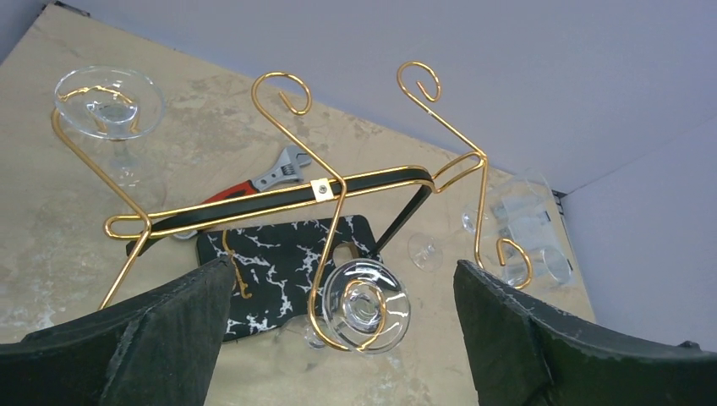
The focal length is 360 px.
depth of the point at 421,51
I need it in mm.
618 mm
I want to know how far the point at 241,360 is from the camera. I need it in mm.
431 mm
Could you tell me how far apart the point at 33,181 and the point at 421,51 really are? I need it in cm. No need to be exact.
57 cm
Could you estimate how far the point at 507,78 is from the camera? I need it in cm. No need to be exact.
67 cm
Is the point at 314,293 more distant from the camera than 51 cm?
nope
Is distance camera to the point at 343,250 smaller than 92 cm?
yep
